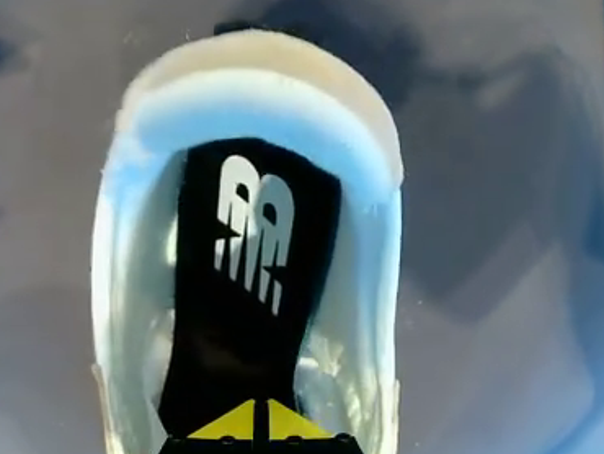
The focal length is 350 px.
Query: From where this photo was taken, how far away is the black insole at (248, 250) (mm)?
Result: 124 millimetres
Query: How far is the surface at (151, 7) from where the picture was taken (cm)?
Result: 13.2 centimetres
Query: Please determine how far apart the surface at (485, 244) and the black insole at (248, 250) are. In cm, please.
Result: 14.5 centimetres
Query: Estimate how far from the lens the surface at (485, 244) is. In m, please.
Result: 0.187 metres
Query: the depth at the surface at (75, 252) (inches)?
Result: 6.1 inches
